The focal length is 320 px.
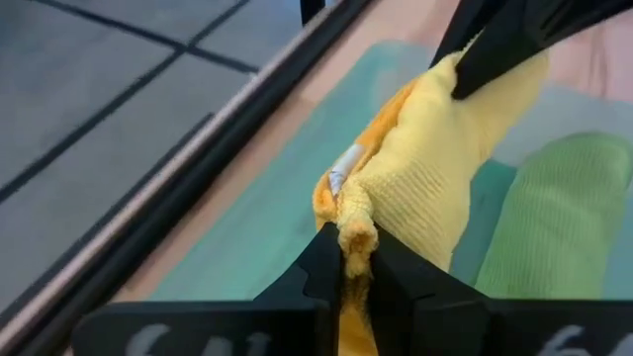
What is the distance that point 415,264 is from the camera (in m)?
0.073

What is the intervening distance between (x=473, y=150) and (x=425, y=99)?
3.2 cm

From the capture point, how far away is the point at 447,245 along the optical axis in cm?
11.4

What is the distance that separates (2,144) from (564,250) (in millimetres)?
2115

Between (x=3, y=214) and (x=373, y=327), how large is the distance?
5.784 feet

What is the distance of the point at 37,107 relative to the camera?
1.645 meters

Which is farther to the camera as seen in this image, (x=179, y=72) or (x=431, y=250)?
(x=179, y=72)

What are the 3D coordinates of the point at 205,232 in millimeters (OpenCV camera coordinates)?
(-79, 36, 222)

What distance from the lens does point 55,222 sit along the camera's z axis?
4.099ft

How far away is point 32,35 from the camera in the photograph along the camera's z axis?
203.3 cm

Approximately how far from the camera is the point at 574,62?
303 millimetres

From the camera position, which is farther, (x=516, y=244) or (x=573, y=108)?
(x=573, y=108)

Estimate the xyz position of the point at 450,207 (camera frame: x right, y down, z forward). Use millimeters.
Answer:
(47, 9, 115)

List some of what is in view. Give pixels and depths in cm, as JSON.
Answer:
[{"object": "rolled lime green towel", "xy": [564, 218], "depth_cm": 16.4}]

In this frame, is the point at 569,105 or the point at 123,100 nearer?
the point at 569,105

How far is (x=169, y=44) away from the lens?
1.914 m

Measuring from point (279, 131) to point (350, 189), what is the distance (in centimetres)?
18.2

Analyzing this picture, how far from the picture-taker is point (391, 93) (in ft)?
0.952
